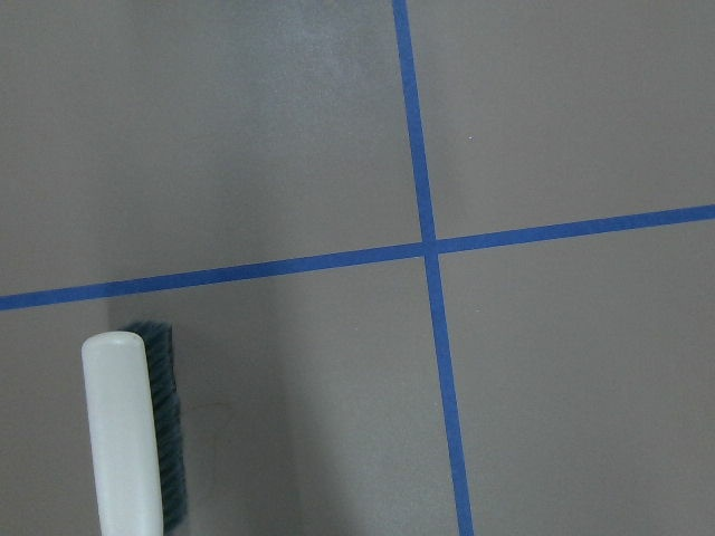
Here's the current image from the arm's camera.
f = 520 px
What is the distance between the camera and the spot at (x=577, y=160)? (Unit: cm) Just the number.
36.4
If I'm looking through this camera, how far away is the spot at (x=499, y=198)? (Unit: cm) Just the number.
36.4
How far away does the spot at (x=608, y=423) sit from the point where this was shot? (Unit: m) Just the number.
0.363
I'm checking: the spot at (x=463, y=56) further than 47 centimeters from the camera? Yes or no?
no
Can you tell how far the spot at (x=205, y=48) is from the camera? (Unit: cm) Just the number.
36.3
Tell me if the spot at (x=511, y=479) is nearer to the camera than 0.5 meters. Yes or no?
yes
